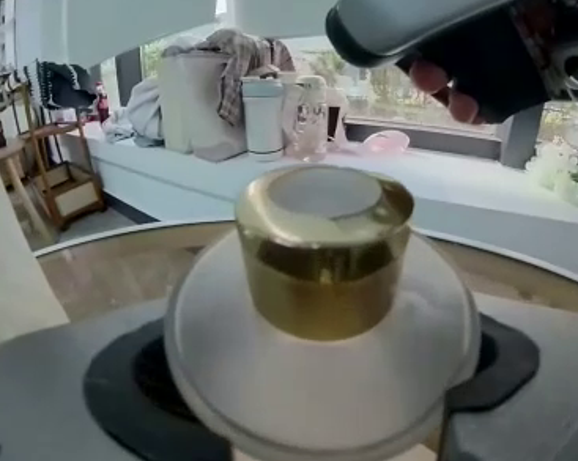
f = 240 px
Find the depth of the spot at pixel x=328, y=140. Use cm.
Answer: It's 56.3 centimeters away.
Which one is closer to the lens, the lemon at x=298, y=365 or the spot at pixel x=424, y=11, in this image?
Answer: The camera can't see the lemon from here.
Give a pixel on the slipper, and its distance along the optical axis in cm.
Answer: This photo doesn't show any slipper.
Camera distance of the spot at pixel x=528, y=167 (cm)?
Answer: Looks like 39.7 centimeters.
